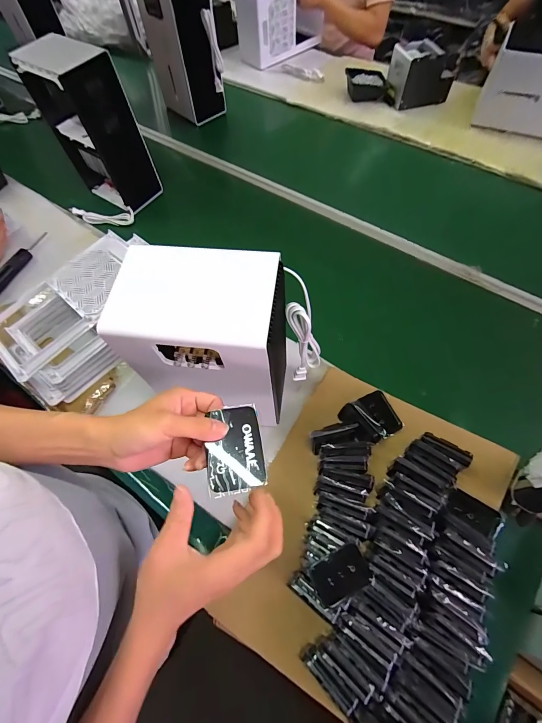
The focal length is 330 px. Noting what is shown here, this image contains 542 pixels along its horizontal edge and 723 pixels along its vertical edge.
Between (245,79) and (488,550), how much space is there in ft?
5.566

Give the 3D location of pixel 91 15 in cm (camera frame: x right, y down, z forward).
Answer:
(-82.1, -158.3, 149.8)

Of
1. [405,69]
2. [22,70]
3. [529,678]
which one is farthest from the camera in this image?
[405,69]

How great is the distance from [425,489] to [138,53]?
2.072 metres

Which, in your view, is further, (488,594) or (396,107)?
(396,107)

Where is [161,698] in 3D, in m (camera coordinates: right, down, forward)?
(-0.419, 1.284, 1.245)

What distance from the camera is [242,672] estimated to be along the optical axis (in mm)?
1244

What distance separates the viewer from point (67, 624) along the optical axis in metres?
0.230

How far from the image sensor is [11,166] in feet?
4.800

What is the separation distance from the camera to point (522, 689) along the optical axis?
54.4 cm

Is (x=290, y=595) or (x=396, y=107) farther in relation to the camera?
(x=396, y=107)

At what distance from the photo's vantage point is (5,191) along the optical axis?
1.104m

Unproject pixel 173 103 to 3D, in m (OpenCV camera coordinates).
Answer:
(-0.379, -0.998, 1.263)

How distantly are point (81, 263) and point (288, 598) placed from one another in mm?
795

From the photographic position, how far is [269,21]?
4.182ft

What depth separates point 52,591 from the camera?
8.83 inches

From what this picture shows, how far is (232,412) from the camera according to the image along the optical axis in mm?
361

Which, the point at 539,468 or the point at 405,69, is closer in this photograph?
the point at 539,468

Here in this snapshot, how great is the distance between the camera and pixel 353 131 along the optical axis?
4.074ft

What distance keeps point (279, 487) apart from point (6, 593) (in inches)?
18.80

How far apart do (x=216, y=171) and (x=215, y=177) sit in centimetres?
1.8

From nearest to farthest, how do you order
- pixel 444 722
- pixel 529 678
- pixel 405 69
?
pixel 444 722
pixel 529 678
pixel 405 69

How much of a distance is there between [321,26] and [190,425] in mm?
1835
